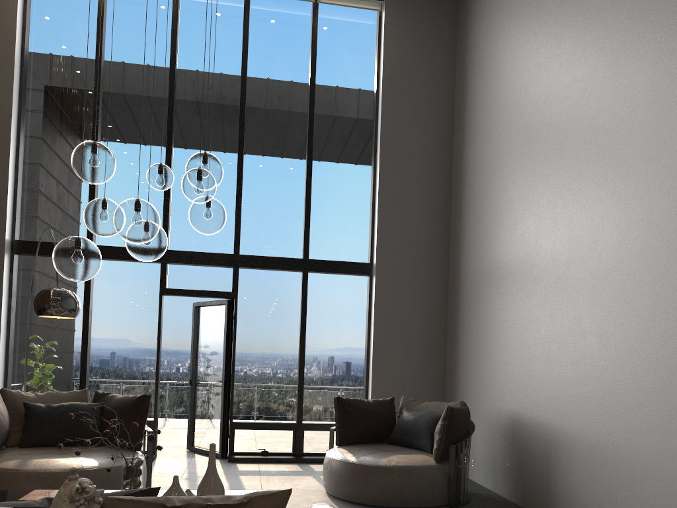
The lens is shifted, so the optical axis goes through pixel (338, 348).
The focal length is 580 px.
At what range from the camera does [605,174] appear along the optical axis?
417cm

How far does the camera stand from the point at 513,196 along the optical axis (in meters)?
5.63

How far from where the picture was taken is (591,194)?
4.34 meters

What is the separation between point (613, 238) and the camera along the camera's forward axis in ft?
13.3

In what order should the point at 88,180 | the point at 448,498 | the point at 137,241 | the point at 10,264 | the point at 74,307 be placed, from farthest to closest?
1. the point at 10,264
2. the point at 448,498
3. the point at 74,307
4. the point at 88,180
5. the point at 137,241

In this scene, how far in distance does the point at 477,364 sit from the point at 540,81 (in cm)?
283

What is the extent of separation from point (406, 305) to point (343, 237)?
3.95ft

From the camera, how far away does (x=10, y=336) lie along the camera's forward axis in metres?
6.70

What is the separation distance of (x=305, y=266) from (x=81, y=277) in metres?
4.39

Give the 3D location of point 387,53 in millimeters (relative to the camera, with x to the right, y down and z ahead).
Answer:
(612, -3704, 7285)

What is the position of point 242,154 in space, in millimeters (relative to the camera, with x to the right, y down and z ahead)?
(-1186, -2388, 7135)

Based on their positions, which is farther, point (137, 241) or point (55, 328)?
point (55, 328)

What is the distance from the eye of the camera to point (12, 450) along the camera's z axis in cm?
478

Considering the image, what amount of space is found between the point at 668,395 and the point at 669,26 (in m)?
2.28

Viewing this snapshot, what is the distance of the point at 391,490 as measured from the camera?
4.92 metres

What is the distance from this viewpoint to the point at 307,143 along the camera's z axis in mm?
7331

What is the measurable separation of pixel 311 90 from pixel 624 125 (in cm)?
438

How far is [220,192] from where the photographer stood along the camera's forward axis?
7190mm

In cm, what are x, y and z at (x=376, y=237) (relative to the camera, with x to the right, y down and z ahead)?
(47, -138, 722)

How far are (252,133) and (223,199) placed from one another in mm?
915

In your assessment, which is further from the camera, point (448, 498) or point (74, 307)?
point (448, 498)

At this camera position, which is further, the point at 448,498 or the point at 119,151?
the point at 119,151

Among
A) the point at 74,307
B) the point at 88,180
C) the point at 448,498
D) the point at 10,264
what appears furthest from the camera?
the point at 10,264
